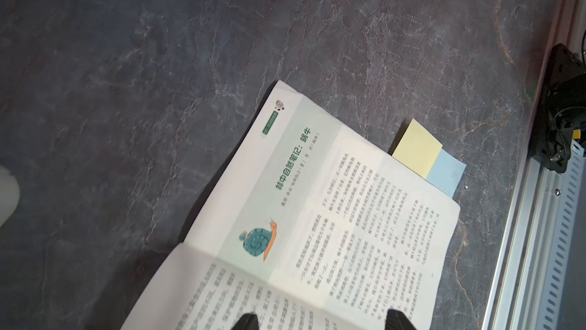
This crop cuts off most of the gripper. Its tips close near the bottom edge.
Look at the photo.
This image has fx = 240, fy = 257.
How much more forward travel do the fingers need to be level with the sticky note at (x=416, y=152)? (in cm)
about 21.5 cm
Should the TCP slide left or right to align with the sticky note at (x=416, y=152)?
right
